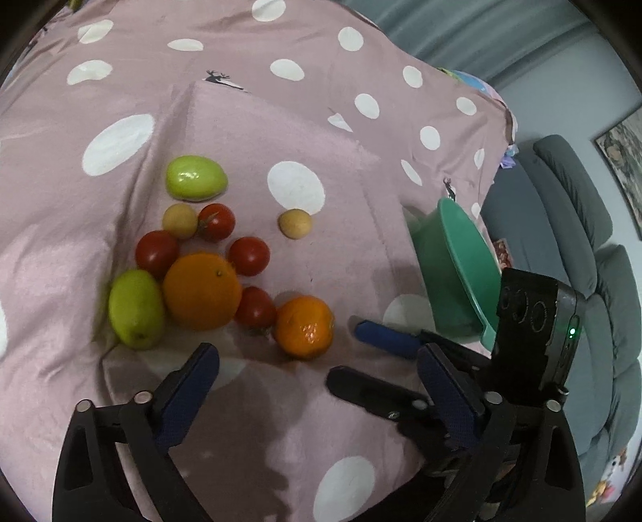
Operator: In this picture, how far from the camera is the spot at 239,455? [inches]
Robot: Roughly 4.1 inches from the viewpoint.
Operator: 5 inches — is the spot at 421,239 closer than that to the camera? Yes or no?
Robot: No.
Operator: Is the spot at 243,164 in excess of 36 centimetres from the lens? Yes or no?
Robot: No.
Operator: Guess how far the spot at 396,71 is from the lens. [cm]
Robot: 44.1 centimetres or so.
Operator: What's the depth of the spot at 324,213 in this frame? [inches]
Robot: 9.9 inches from the camera.
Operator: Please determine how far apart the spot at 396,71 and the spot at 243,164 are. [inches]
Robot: 20.9 inches
